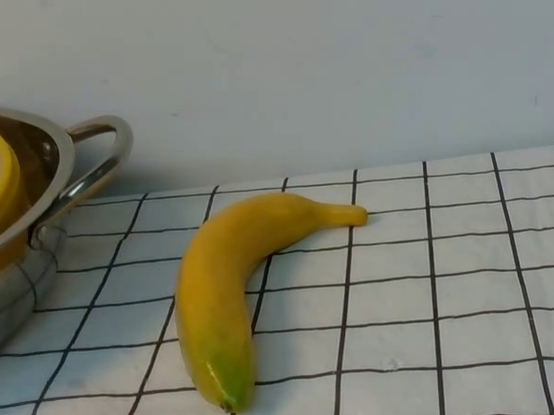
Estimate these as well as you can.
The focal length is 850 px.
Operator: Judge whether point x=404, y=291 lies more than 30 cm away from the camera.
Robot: Yep.
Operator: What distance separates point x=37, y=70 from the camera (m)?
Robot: 0.588 m.
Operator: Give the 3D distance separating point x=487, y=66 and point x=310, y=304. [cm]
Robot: 21.2 cm.
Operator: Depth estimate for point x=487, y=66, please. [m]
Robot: 0.555 m.
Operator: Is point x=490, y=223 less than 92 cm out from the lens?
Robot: Yep.
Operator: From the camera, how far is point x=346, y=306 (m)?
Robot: 0.454 m.
